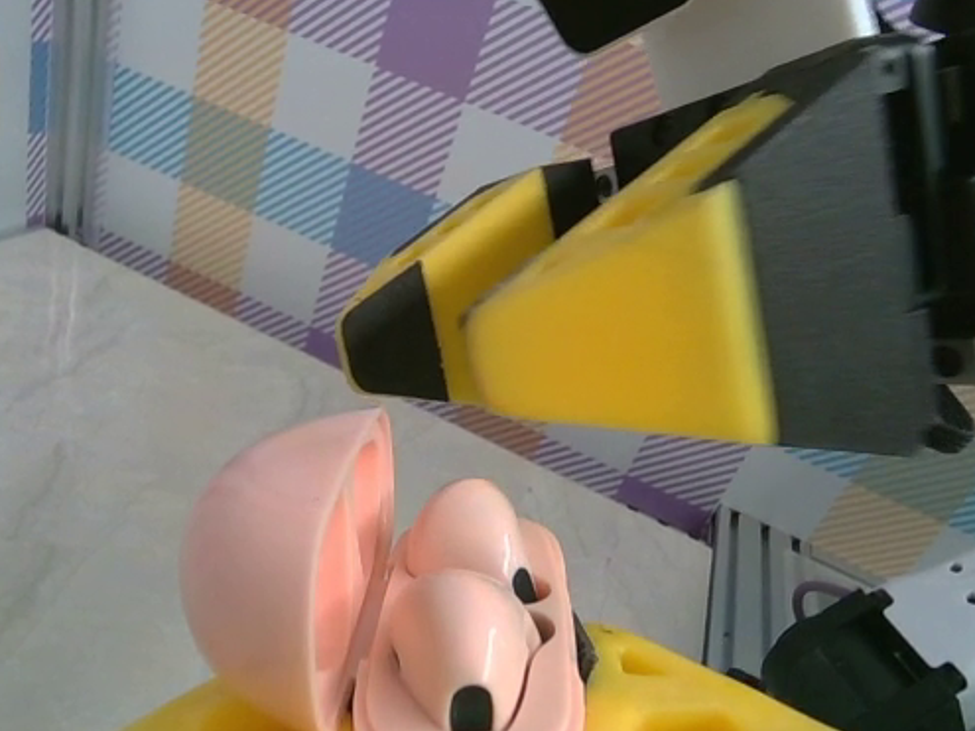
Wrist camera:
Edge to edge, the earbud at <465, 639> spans 0.013 m.
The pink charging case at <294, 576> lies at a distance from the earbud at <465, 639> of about 0.015 m.
